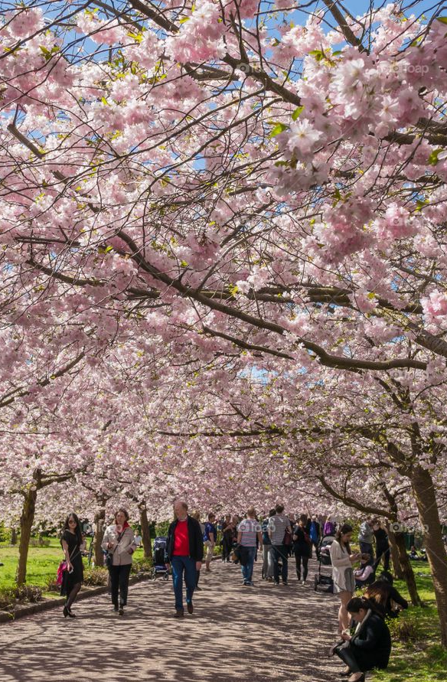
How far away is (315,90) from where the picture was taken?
338cm

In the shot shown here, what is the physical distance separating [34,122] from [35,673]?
226 inches

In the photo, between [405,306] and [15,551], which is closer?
[405,306]

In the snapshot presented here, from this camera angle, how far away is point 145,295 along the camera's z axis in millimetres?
6423

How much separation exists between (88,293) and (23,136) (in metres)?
1.43

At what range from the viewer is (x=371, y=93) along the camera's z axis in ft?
9.36

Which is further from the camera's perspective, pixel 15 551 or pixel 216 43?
pixel 15 551

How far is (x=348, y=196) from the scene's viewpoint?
423 cm

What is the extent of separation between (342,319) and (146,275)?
122 inches

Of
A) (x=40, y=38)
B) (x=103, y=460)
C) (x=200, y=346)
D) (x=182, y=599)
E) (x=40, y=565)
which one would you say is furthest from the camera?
(x=40, y=565)

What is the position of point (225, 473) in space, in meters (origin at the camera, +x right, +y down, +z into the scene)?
(0.04, 2.92, 16.59)

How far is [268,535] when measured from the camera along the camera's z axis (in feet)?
67.2

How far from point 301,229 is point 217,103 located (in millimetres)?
1296

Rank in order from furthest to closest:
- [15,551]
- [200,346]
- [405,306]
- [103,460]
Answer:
[15,551]
[103,460]
[200,346]
[405,306]

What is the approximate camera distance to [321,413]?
11073 millimetres

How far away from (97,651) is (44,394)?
3617 mm

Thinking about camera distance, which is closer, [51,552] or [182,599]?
[182,599]

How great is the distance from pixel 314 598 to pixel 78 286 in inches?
498

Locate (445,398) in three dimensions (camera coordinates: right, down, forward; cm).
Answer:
(338, 87, 1154)

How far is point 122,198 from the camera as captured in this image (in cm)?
587

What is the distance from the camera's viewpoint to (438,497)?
15.0m

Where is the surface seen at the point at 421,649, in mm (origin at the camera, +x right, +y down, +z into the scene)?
(2655, 4144, 10235)

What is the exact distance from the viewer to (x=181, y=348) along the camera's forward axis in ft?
27.7
